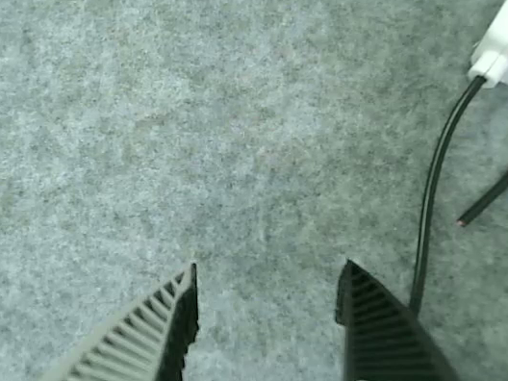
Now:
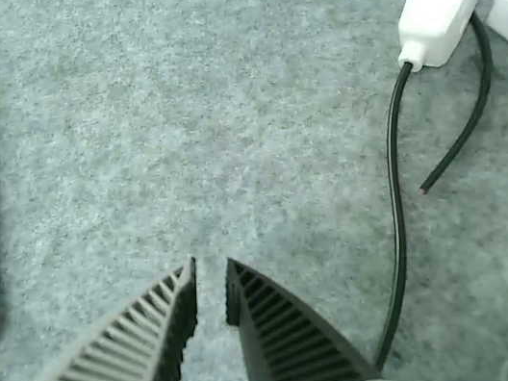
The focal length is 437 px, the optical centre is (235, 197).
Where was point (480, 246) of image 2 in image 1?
[505, 293]
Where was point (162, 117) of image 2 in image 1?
[159, 58]
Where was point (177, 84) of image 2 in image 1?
[184, 13]
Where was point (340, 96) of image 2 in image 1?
[389, 78]
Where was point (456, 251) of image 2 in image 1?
[479, 293]
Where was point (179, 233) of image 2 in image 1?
[168, 217]
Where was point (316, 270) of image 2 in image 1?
[324, 289]
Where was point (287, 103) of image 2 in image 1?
[323, 72]
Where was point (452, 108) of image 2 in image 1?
out of view
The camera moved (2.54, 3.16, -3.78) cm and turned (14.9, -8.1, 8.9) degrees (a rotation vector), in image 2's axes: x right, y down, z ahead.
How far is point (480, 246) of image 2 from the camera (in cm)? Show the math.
In image 1: (505, 293)
Lens distortion: small
With the camera's turn undone = (505, 293) rotated by (-14.9, 8.1, -8.9) degrees = (655, 382)
Shift in x = 655 - 480 = 175 px
Pixels from centre = 655 - 235 = 420 px
Depth = (focal length * move right - pixels from centre * move ahead) / shift = (437 * 2.54 - 420 * (-3.78)) / 175 = (1109.98 - (-1587.6)) / 175 = 2697.58 / 175 = 15.4 cm
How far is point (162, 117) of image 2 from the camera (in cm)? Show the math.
In image 1: (159, 58)
Lens distortion: small
With the camera's turn undone = (159, 58) rotated by (-14.9, 8.1, -8.9) degrees = (213, 185)
Shift in y = 185 - 117 = 68 px
Pixels from centre = 185 - 197 = -12 px
Depth = (focal length * move down - pixels from centre * move ahead) / shift = (437 * 3.16 - (-12) * (-3.78)) / 68 = (1380.92 - 45.36) / 68 = 1335.56 / 68 = 19.6 cm
